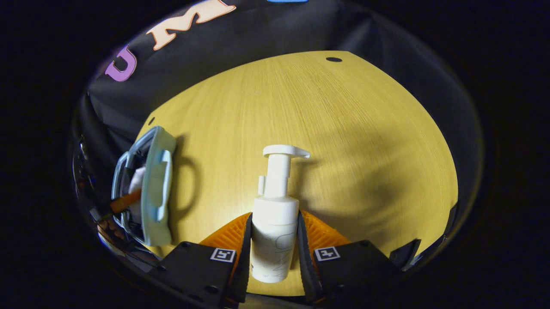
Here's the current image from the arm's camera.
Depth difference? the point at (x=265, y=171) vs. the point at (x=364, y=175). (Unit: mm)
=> ~45 mm
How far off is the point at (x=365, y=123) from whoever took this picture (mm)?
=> ~183 mm
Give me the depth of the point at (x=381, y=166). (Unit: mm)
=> ~148 mm
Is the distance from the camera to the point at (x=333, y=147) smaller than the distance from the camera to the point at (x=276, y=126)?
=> yes
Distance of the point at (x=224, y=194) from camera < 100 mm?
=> no
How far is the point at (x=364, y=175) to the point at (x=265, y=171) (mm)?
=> ~138 mm
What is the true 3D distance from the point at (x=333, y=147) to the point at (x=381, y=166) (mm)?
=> ~79 mm
